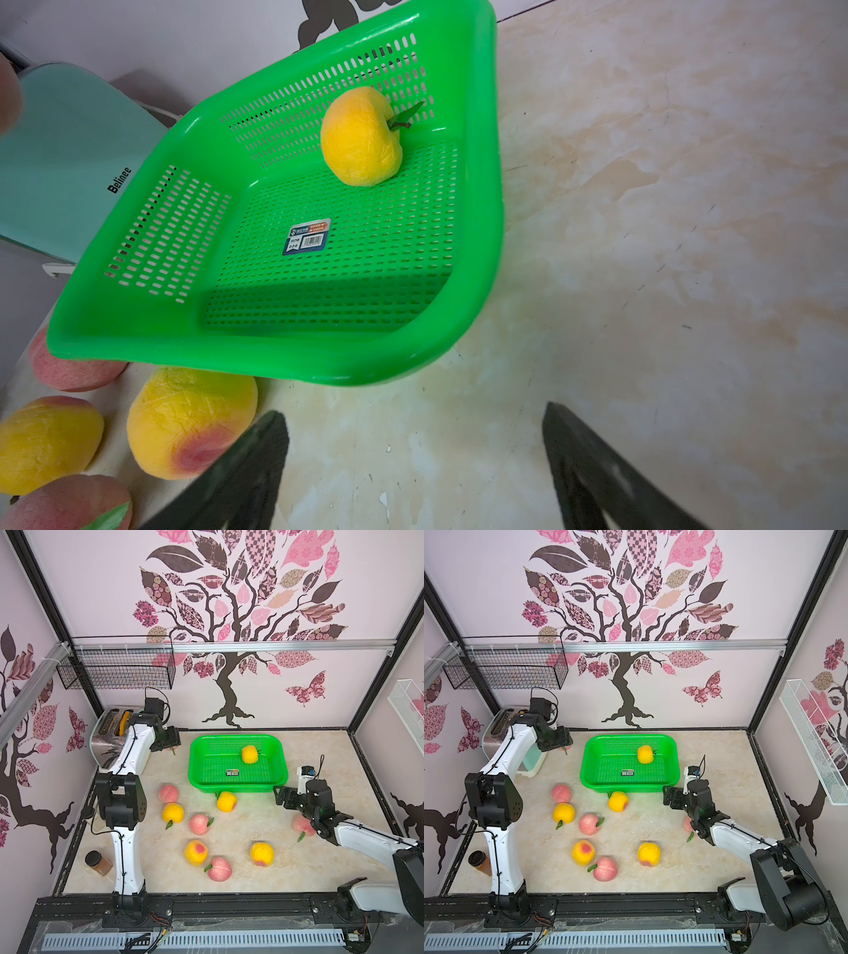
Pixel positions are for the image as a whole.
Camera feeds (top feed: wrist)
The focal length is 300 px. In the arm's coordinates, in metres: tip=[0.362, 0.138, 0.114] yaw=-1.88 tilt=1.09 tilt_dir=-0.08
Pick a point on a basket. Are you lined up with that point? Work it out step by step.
Basket: pixel (274, 362)
Spot straight below the gripper: (485, 444)
Gap right in the picture ≈ -0.069 m
Gap up in the picture ≈ 0.025 m
Picture right, in the arm's axes = (cos(yaw), sin(yaw)) = (cos(-1.88), sin(-1.88)) = (-0.304, -0.953)
Picture up, in the arm's axes = (-sin(yaw), cos(yaw)) = (0.953, -0.304)
Move = gap right × picture right + gap up × picture up = -0.069 × (-0.304, -0.953) + 0.025 × (0.953, -0.304) = (0.045, 0.058) m
Target = tip + move = (0.362, 0.138) + (0.045, 0.058) = (0.407, 0.196) m
Length of the move = √(0.045² + 0.058²) = 0.073 m
Lined up (within 0.02 m)? 0.073 ≥ 0.02, so no
